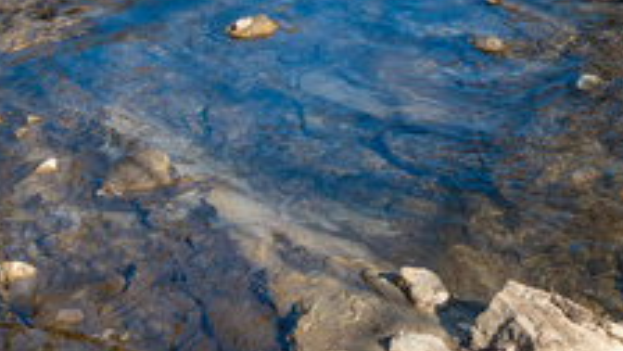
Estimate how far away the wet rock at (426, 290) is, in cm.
290.0
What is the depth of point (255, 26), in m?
4.500
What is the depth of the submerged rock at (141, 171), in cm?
345.4
